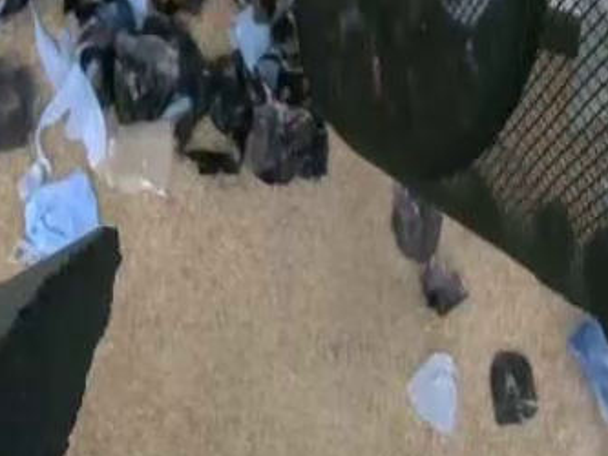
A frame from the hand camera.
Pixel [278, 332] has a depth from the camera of 523 millimetres.
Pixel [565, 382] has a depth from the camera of 653 millimetres.
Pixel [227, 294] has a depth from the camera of 509 millimetres.
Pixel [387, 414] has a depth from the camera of 553 millimetres.
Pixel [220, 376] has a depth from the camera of 492 millimetres.
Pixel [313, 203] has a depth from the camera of 563 millimetres.
